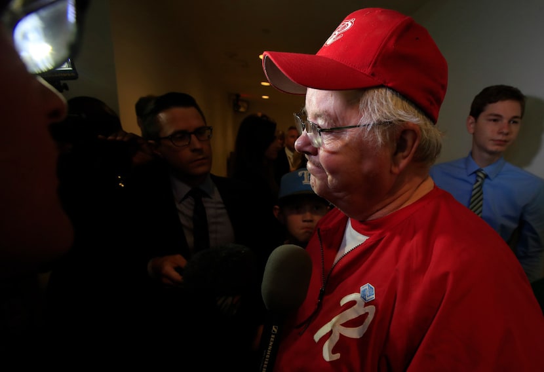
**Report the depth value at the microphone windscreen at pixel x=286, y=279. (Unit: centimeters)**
About 41.6cm from the camera.

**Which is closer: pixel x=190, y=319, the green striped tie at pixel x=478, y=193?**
That would be pixel x=190, y=319.

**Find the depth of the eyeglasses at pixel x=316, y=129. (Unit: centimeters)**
Around 44.1cm.

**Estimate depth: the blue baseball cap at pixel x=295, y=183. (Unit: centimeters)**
Estimated at 78.6cm.

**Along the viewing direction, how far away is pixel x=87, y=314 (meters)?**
The camera is 0.477m from pixel x=87, y=314.

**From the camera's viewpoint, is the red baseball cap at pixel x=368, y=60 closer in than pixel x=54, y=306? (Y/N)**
Y

